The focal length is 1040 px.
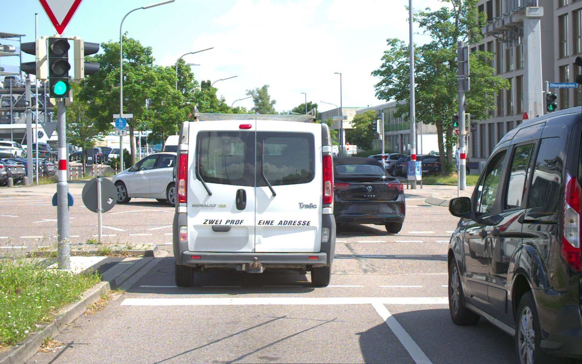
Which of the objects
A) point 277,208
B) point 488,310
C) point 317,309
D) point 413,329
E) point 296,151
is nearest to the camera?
point 488,310

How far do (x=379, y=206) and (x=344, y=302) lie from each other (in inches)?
354

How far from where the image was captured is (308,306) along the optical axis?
10.8 metres

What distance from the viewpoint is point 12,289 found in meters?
9.45

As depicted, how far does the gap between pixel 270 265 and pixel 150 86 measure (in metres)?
44.4

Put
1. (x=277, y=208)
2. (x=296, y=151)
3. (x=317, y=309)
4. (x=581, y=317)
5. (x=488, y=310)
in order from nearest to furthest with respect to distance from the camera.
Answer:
(x=581, y=317) → (x=488, y=310) → (x=317, y=309) → (x=277, y=208) → (x=296, y=151)

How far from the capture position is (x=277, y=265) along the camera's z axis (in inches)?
441

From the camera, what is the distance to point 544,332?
21.4 feet

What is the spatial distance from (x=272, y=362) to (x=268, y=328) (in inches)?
60.1

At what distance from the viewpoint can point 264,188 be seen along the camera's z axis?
11.2m

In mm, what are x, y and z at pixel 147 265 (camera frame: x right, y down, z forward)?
(-2012, 1233, 14771)

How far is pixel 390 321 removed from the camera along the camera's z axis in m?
9.68

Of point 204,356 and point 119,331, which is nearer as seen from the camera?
point 204,356

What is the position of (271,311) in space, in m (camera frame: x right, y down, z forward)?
(-0.17, 1.32, 10.38)

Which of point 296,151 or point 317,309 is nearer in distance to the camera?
point 317,309

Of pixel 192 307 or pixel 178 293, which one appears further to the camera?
pixel 178 293

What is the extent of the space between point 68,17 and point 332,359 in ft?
25.8

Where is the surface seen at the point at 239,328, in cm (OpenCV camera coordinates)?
(-44, 132, 919)

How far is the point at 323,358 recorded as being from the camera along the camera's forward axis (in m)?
7.93

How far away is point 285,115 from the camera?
1152 cm

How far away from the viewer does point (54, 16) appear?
46.0 ft

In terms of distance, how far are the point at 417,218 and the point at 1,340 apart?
17.2 meters

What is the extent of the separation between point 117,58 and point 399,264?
4288 centimetres
